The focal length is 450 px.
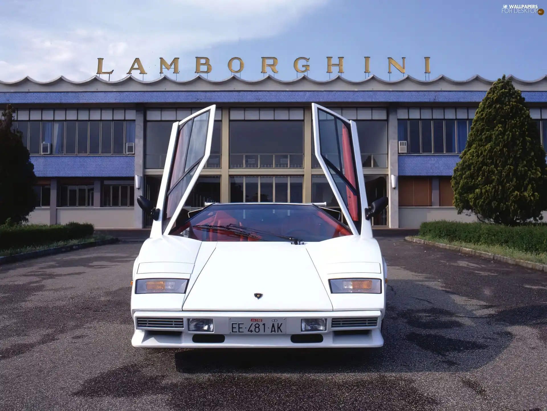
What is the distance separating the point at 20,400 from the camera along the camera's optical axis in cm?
272

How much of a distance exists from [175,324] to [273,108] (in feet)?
78.7

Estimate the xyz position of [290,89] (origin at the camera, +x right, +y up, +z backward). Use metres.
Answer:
(0.93, 6.47, -25.27)

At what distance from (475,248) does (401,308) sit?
24.6ft

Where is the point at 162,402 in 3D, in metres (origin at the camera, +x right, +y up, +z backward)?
(-0.66, -1.17, -2.69)

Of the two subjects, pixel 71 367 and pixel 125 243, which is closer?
pixel 71 367

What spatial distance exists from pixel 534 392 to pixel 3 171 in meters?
14.5

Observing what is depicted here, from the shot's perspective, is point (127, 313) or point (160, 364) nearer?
point (160, 364)

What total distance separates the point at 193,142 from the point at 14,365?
7.70ft

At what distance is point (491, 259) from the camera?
1038 cm

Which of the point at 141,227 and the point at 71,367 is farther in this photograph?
the point at 141,227

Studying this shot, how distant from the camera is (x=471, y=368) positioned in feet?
10.8

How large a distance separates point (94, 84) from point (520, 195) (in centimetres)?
2234

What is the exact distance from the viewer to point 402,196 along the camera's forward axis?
26172 mm

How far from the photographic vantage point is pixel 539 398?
275cm

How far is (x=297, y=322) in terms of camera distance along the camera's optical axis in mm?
3008

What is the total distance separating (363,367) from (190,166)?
2.35 metres

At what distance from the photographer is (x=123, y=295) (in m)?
6.17

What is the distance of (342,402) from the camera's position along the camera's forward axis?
8.76ft

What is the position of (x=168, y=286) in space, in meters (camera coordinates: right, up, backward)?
(-0.75, -0.58, -3.22)

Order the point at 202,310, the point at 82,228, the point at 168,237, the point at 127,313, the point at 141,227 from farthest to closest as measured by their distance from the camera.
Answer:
1. the point at 141,227
2. the point at 82,228
3. the point at 127,313
4. the point at 168,237
5. the point at 202,310

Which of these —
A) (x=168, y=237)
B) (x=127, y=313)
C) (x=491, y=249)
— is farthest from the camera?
(x=491, y=249)

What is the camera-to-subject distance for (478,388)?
289cm
